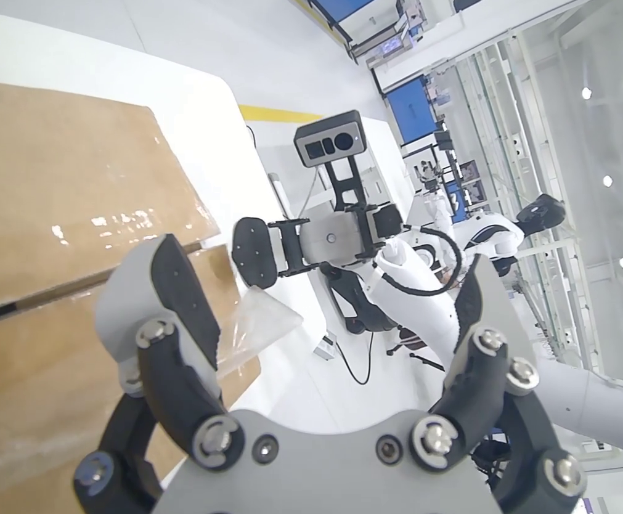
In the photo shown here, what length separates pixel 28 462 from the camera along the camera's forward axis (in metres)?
0.13

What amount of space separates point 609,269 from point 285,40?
7177 mm

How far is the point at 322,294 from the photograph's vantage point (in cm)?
195.3

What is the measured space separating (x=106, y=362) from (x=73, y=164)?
0.379 ft

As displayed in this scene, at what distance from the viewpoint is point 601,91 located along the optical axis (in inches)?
180.03

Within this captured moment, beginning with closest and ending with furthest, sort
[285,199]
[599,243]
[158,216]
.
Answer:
1. [158,216]
2. [285,199]
3. [599,243]

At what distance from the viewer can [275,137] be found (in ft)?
6.53

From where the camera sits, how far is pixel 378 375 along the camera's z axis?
2347 mm

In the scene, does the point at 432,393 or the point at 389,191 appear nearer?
the point at 389,191

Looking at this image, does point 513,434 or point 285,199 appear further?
point 285,199

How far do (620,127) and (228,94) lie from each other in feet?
23.59

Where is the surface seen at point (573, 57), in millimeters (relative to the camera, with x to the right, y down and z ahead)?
(4974, -3797, 4788)

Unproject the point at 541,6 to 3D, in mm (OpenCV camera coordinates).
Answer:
(3924, -4292, 4251)

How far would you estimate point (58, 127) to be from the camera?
171mm

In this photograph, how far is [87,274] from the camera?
16.0cm

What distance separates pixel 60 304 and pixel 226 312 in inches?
4.36

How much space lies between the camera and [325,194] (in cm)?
167.5
